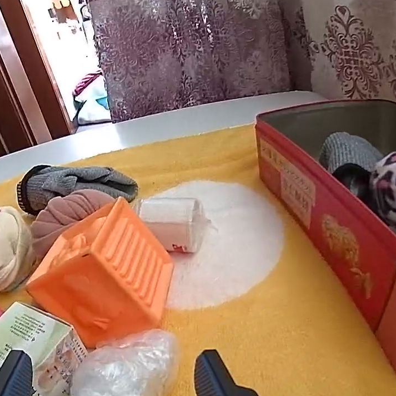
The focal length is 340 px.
### Depth reading at the small carton at (21, 328), in inches?
5.4 in

### Depth reading at the red tin container at (369, 245), in inches?
6.4 in

### Depth reading at the white roll at (175, 223), in inches?
8.8 in

### Depth reading at the point at (135, 101), in inches?
24.3 in

### Depth reading at the point at (304, 307), in inches?
7.4 in

### Depth reading at the point at (67, 162), in inches?
18.0 in

### Estimate, in the real 3D scene, the distance from the red tin container at (369, 245) to the white roll at (175, 223). (in inches)
4.8 in

### Depth reading at the point at (33, 40), in inches?
82.1 in

